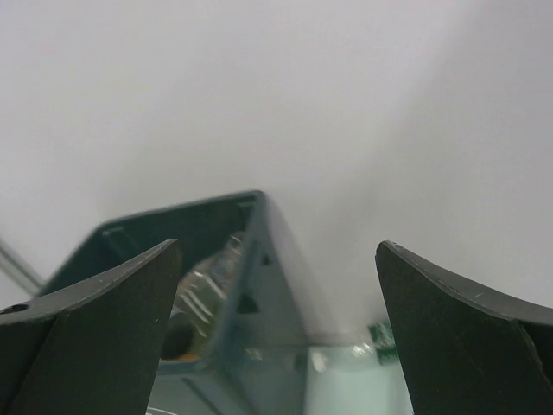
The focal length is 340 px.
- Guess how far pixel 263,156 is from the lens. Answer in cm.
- 45.8 centimeters
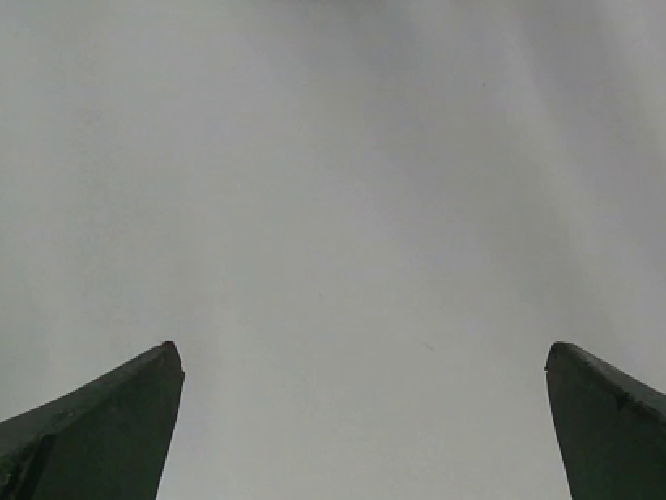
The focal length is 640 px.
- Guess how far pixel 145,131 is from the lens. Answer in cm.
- 35.8 centimeters
